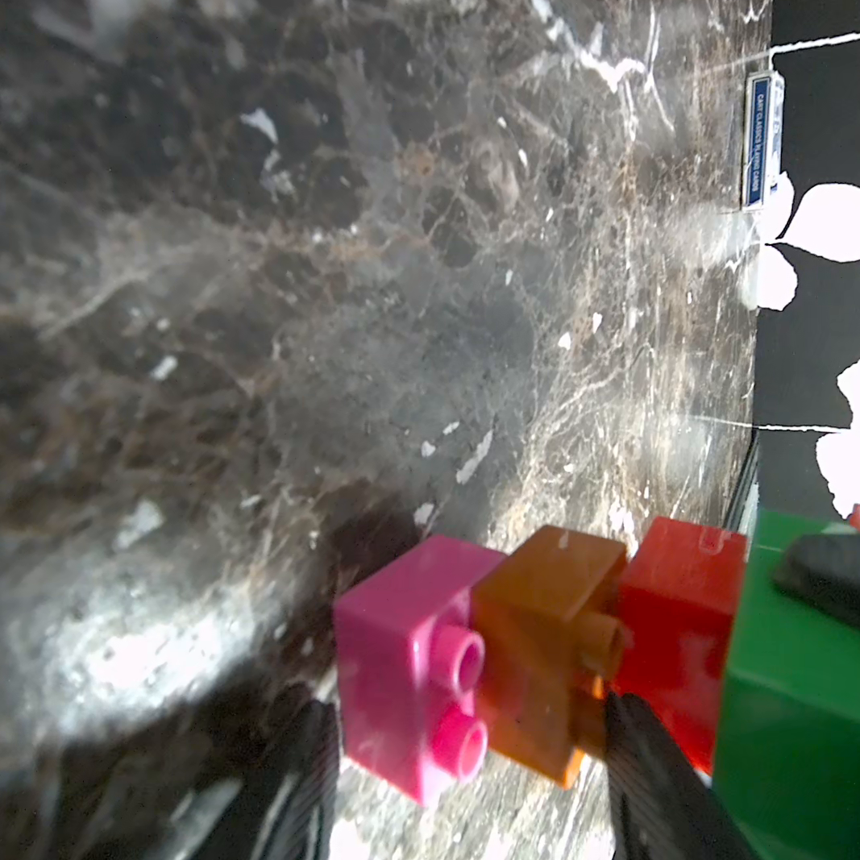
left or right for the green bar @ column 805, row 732 I'd say right.
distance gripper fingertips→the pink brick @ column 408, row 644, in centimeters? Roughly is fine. 2 cm away.
